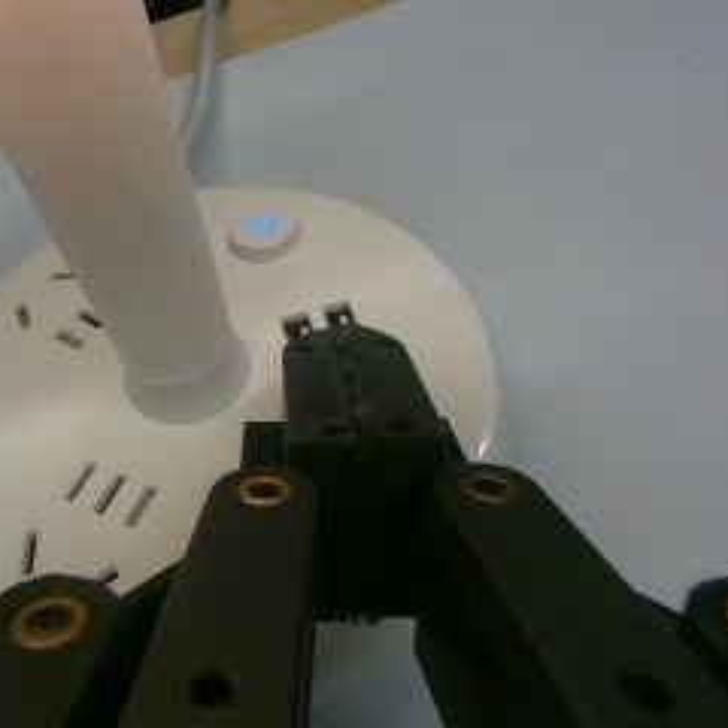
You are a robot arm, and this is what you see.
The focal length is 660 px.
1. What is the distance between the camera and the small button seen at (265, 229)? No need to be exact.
Roughly 15 centimetres.
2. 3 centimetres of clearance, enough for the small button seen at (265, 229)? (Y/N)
Y
